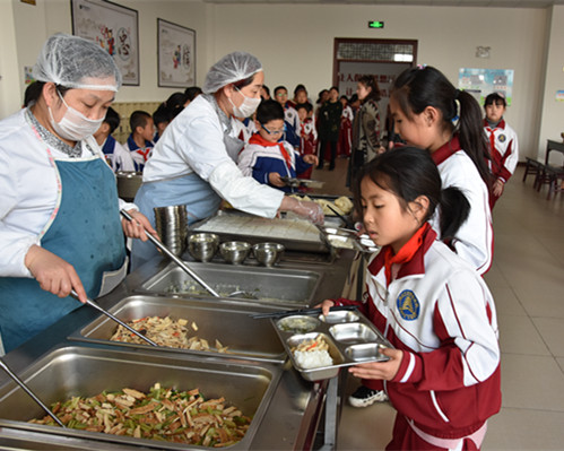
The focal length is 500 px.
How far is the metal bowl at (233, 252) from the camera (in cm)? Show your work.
Edges: (219, 249), (250, 249)
Real span ≈ 10.1 cm
Apparent span = 250 - 219 = 31 px
Depth = focal length × real span / apparent span = 500 × 10.1 / 31 = 162.9 cm
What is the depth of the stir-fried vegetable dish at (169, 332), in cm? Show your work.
Edges: (111, 336), (228, 349)
Real span ≈ 29.1 cm
Apparent span = √((228 - 111)² + (349 - 336)²) = 118 px
Depth = focal length × real span / apparent span = 500 × 29.1 / 118 = 123.3 cm
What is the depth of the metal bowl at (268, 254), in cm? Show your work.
Edges: (252, 249), (284, 249)
Real span ≈ 10.1 cm
Apparent span = 284 - 252 = 32 px
Depth = focal length × real span / apparent span = 500 × 10.1 / 32 = 157.8 cm
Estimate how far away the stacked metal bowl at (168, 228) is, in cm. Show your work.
Edges: (177, 205), (179, 257)
Real span ≈ 16.9 cm
Apparent span = √((179 - 177)² + (257 - 205)²) = 52 px
Depth = focal length × real span / apparent span = 500 × 16.9 / 52 = 162.5 cm
